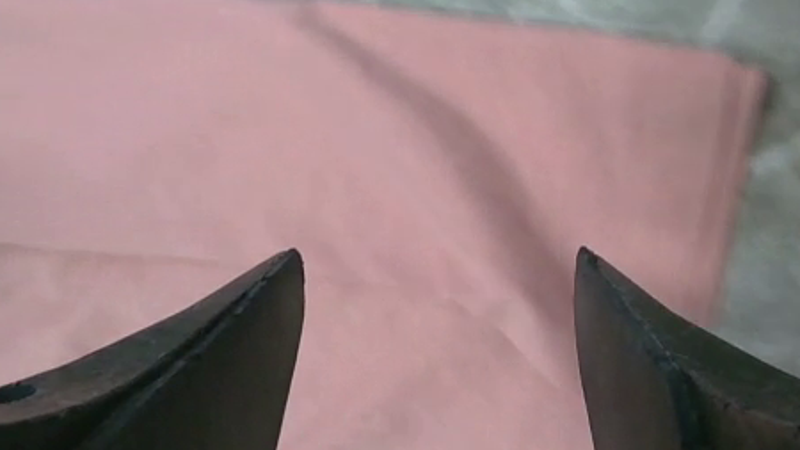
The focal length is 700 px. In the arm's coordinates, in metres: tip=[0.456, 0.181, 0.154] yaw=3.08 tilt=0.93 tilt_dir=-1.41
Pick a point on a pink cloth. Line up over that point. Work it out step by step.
Pink cloth: at (93, 157)
Spot straight below the gripper: (547, 235)
Gap right in the image ≈ -0.224 m
Gap up in the image ≈ 0.034 m
Image right, in the arm's axes = (cos(yaw), sin(yaw)) = (cos(3.08), sin(3.08)) = (-0.998, 0.062)
Image up, in the arm's axes = (-sin(yaw), cos(yaw)) = (-0.062, -0.998)
Move = gap right × image right + gap up × image up = -0.224 × (-0.998, 0.062) + 0.034 × (-0.062, -0.998) = (0.221, -0.048) m
Goal = tip + move = (0.456, 0.181) + (0.221, -0.048) = (0.677, 0.133) m
Length of the move = √(0.221² + (-0.048)²) = 0.226 m
Lined up before the move (within 0.02 m)? 0.226 ≥ 0.02, so no
